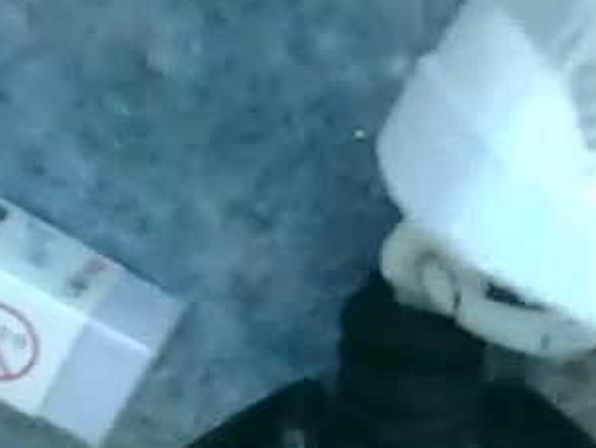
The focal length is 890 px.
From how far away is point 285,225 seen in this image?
11.1 centimetres

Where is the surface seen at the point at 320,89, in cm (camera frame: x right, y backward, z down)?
(0.3, -10.4, -1.6)

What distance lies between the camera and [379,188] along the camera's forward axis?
4.24 inches

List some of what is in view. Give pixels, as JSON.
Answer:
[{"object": "black-sleeved cable", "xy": [397, 338]}]

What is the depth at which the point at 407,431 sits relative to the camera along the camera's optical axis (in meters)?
0.10

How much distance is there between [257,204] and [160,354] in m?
0.03

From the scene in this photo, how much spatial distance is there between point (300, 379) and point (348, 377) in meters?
0.01

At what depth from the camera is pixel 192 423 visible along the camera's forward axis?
0.12 meters

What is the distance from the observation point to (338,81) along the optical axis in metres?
0.10

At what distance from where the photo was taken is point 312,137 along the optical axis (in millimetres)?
106

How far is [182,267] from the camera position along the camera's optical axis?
11.4 centimetres

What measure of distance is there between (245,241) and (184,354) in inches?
0.71

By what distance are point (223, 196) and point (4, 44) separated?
0.03 m

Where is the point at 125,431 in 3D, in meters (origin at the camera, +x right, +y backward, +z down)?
(-0.023, -0.123, 0.028)

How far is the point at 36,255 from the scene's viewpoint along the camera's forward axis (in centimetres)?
10.3
